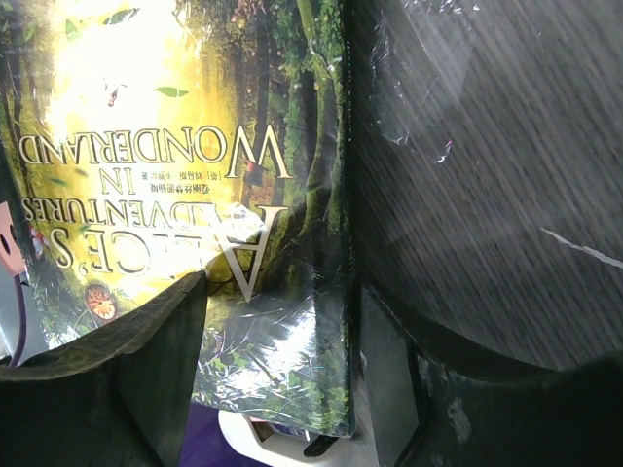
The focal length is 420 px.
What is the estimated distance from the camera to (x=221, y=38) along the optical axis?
0.386ft

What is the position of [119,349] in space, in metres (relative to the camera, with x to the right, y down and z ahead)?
(-0.036, 0.022, 0.077)

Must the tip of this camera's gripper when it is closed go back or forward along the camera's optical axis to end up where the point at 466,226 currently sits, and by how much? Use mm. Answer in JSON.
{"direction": "back", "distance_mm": 26}

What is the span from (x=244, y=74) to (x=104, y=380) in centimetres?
8.9

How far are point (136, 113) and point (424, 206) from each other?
9.7cm

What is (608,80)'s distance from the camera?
93 millimetres

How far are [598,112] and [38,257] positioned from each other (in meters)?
0.201

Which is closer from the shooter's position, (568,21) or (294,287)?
(568,21)

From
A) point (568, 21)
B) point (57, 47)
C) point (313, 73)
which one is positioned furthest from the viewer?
point (57, 47)

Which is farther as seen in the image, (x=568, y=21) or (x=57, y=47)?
(x=57, y=47)

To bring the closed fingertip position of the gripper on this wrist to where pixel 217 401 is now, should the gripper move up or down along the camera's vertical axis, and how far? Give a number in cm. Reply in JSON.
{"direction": "down", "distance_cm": 5.0}

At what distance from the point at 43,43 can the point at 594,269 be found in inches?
7.11

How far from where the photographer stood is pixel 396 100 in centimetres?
12.4

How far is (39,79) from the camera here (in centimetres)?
14.4

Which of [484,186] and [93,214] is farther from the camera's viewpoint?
[93,214]

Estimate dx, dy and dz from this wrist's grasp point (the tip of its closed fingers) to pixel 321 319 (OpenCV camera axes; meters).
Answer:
(0.015, 0.011, -0.011)

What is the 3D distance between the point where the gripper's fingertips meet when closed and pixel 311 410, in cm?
4.8

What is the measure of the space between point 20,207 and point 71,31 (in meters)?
0.078

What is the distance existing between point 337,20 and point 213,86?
40 mm

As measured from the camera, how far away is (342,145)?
0.393ft

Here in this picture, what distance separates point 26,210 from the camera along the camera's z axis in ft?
0.549

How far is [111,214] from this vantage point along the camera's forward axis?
0.152 metres

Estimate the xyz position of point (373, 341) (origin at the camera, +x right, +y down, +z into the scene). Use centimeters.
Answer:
(1.7, 3.0, 11.7)

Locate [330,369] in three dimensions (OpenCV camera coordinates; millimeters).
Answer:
(6, 46, 143)

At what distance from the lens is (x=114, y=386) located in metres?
0.068

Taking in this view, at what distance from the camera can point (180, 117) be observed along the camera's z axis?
13.0cm

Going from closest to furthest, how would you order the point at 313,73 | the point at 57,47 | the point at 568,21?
the point at 568,21 → the point at 313,73 → the point at 57,47
